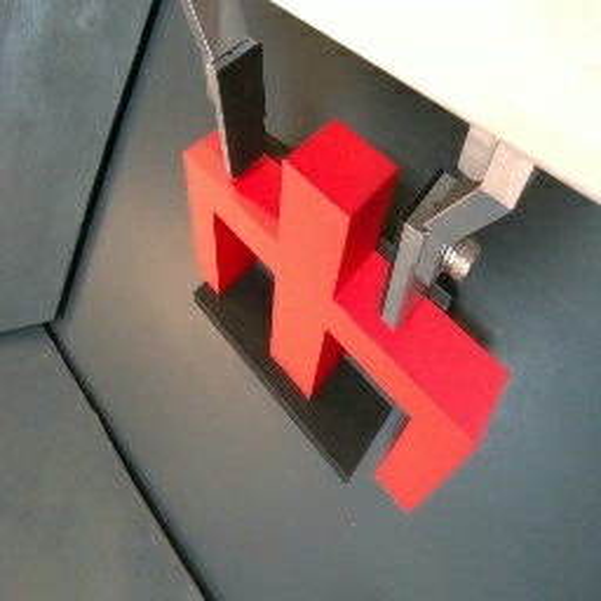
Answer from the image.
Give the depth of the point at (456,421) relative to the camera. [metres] 0.125 metres.
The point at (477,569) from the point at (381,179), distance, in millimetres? 163 millimetres.
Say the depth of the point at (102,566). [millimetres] 268 millimetres.
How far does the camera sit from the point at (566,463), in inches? 6.7 inches.
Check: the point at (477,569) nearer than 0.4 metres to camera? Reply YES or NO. YES.
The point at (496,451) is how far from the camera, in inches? 7.2 inches.
